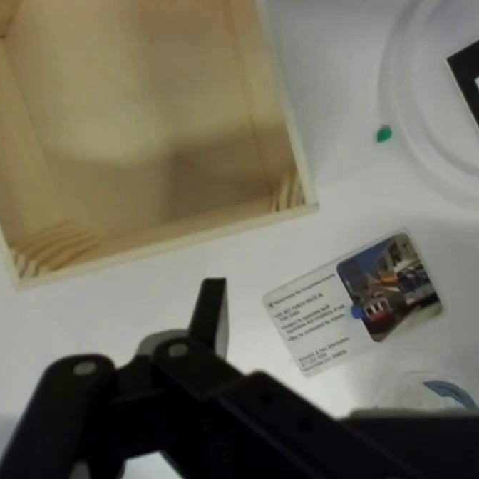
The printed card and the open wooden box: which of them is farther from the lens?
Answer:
printed card
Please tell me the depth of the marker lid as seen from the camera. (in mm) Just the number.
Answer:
255
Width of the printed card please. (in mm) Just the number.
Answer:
51
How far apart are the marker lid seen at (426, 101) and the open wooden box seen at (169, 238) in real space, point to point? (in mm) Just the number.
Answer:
141
